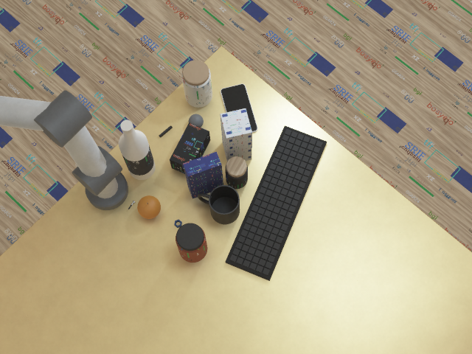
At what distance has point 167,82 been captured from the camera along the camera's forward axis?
3093mm

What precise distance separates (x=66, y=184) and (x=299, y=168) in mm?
1127

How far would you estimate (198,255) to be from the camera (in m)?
2.056

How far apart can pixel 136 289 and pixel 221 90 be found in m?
0.628

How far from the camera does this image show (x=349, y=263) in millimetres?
2110

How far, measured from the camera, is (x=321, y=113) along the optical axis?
3.040 metres

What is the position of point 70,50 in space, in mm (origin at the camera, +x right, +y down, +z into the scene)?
(-669, -511, 3148)

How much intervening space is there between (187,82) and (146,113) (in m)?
0.942

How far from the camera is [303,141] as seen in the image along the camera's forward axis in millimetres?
2212

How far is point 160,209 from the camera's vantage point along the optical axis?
7.012 ft

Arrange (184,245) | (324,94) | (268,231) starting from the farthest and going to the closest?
(324,94)
(268,231)
(184,245)

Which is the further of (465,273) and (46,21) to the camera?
(46,21)

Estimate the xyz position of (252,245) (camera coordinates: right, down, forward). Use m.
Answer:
(0.045, 0.187, 2.113)

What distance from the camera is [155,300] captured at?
82.05 inches

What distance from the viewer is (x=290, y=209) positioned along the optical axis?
2146 mm

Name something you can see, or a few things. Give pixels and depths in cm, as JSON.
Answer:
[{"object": "box", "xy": [237, 134], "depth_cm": 202.6}]

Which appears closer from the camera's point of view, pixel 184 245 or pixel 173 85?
pixel 184 245

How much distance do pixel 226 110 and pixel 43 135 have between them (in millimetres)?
1052
